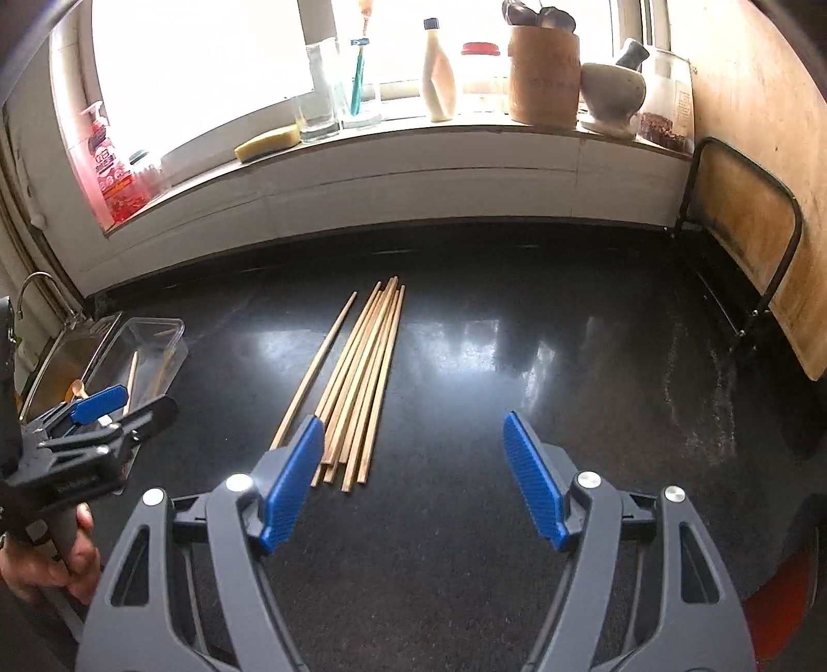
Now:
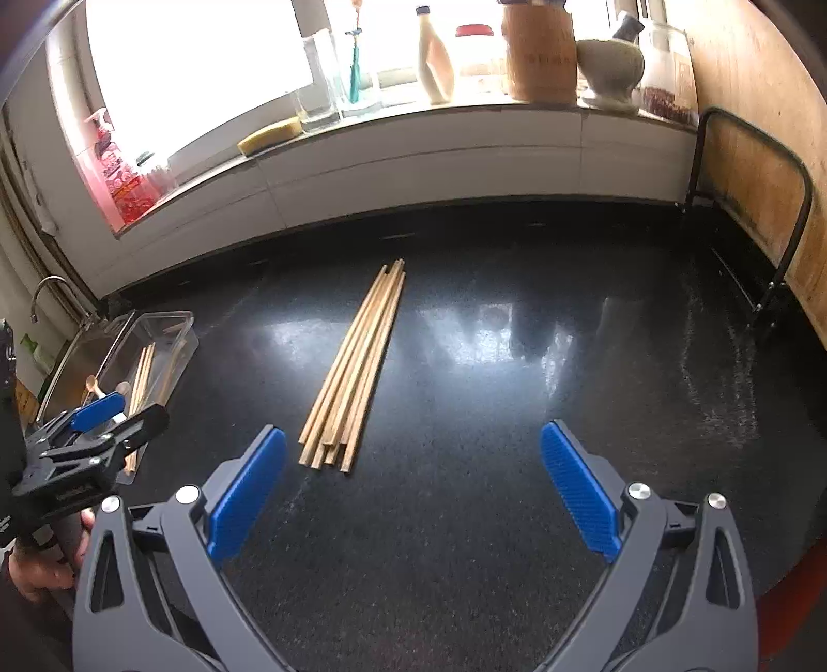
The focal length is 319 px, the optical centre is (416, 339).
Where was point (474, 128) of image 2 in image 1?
[473, 148]
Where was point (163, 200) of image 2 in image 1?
[155, 201]
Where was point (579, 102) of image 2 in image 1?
[578, 127]
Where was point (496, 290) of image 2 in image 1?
[488, 310]
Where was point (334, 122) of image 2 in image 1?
[333, 133]
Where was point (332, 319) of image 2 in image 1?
[325, 335]
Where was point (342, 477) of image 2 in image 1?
[340, 495]
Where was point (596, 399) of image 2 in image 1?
[584, 420]
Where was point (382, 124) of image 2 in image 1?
[381, 139]
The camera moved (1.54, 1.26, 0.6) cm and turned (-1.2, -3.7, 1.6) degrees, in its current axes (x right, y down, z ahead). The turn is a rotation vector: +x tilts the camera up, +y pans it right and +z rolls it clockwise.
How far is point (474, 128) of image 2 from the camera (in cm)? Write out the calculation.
In image 1: (473, 148)
Lens distortion: too large to triangulate
Depth ~ 32.9 cm
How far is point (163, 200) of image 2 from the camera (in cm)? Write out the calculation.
In image 1: (155, 201)
Lens distortion: too large to triangulate
Depth ~ 41.8 cm
